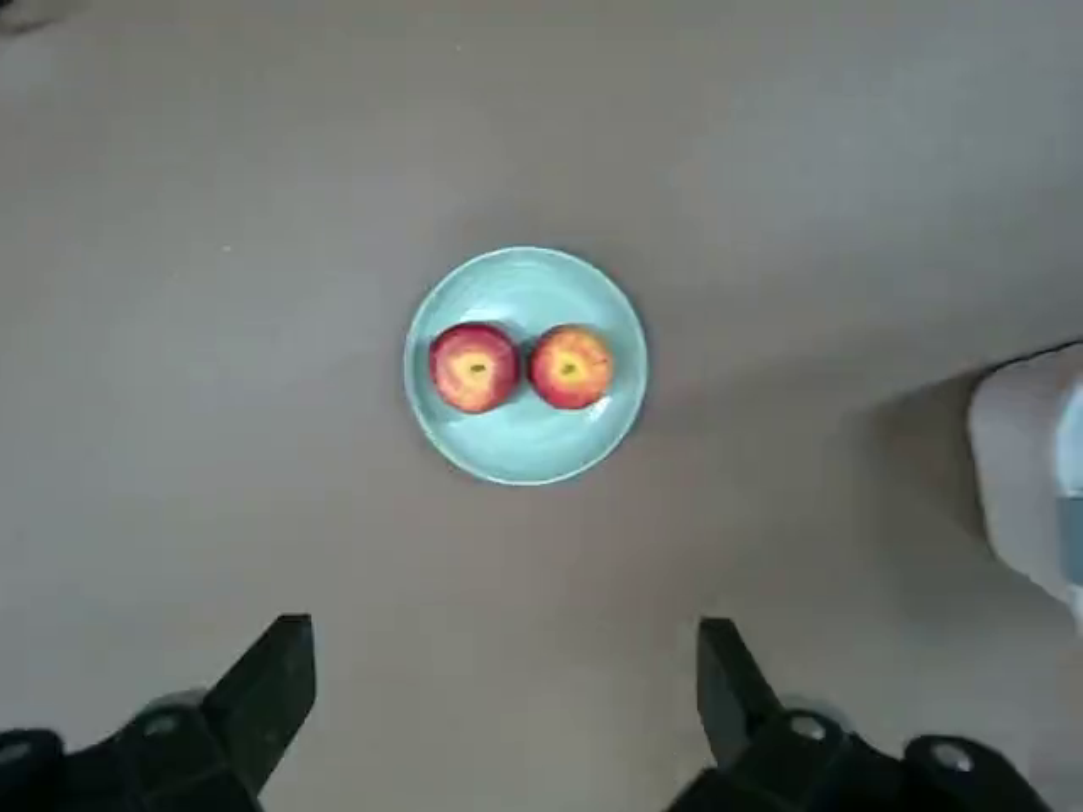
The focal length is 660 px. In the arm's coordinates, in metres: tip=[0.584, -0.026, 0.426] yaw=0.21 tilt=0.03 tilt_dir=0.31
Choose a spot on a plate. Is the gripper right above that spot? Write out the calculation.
Plate: pixel (528, 447)
Going straight down, the gripper lands at: (529, 414)
Gap right in the picture: about -0.001 m
Gap up in the picture: about -0.028 m
Picture right, in the arm's axes = (cos(yaw), sin(yaw)) = (cos(0.21), sin(0.21)) = (0.978, 0.208)
Picture up, in the arm's axes = (-sin(yaw), cos(yaw)) = (-0.208, 0.978)
Move = gap right * picture right + gap up * picture up = -0.001 * (0.978, 0.208) + (-0.028) * (-0.208, 0.978) = (0.005, -0.028) m
Target = tip + move = (0.584, -0.026) + (0.005, -0.028) = (0.589, -0.054) m
Length of the move = sqrt(0.005^2 + (-0.028)^2) = 0.028 m
Lined up (within 0.02 m)? 0.028 >= 0.02, so no
